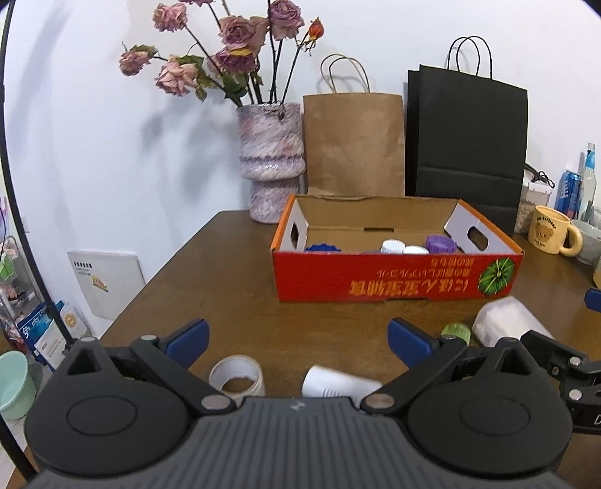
The surface at [240, 63] or the surface at [355, 201]: which one is nearer the camera?
Answer: surface at [240, 63]
The surface at [304, 430] is less than 11 cm from camera, true?
Answer: yes
Camera distance of the surface at [213, 301] (centimeters)? Digits only.
Answer: 34.6
Need depth of the surface at [138, 71] from the camera. (Unit: centimeters) Digits only.
Answer: 41.7
